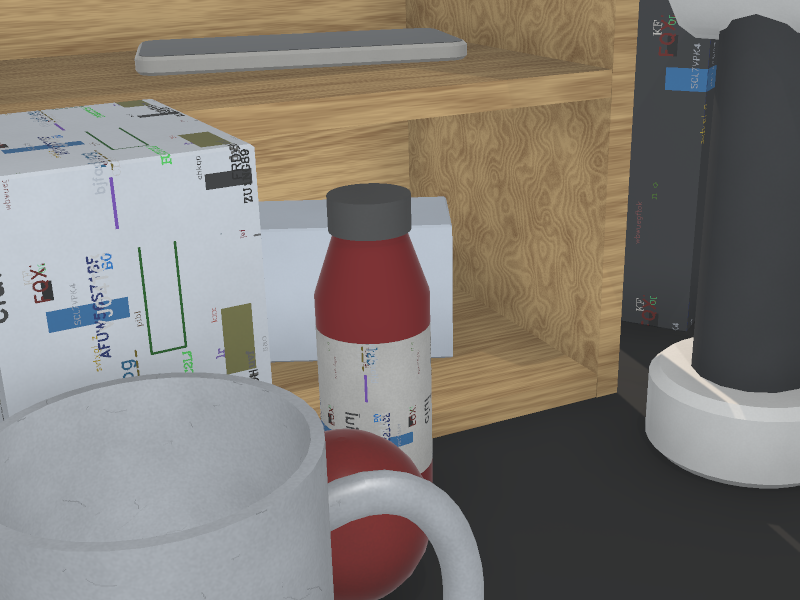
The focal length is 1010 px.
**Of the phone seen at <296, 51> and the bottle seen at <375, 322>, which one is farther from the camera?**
The phone.

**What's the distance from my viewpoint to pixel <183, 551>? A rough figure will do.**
Approximately 18 cm.

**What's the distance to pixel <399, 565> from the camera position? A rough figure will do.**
Approximately 31 cm.

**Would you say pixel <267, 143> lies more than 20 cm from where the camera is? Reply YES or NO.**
YES.

